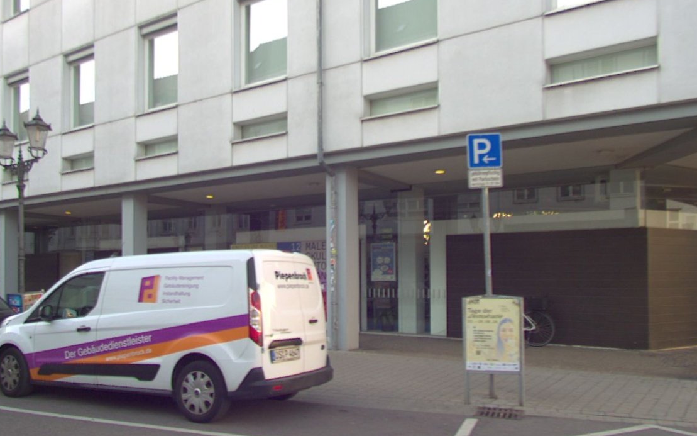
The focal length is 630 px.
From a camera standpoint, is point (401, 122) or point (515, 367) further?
point (401, 122)

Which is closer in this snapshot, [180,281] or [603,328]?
[180,281]

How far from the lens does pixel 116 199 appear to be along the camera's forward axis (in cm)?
1654

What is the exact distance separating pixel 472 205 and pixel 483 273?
5.30 meters

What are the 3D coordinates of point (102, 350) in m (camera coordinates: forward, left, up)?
(6.82, 2.80, -1.47)

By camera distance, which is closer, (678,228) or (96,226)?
(678,228)

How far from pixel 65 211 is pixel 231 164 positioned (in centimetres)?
868

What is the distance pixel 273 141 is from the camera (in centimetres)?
1258

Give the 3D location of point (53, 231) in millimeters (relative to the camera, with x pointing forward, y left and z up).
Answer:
(23832, 11714, -487)

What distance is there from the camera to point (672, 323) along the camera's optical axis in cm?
1207

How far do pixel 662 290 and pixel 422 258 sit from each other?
4859 mm

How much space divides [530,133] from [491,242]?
12.1ft

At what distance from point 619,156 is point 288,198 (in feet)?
25.8

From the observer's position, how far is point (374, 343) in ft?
43.2

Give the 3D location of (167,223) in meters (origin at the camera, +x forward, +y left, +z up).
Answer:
(22.99, 6.79, -0.20)

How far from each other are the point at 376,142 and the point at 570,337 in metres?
5.24

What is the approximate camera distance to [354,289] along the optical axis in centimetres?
1211

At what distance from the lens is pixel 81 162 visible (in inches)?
655

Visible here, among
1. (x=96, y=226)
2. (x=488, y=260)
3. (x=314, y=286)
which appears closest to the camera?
(x=314, y=286)

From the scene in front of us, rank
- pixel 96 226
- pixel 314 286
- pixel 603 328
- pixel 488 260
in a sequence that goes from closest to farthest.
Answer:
pixel 314 286
pixel 603 328
pixel 488 260
pixel 96 226

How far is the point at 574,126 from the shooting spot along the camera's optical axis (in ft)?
31.9

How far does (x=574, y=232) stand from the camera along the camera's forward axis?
1252 cm

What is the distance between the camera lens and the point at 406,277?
1465 centimetres
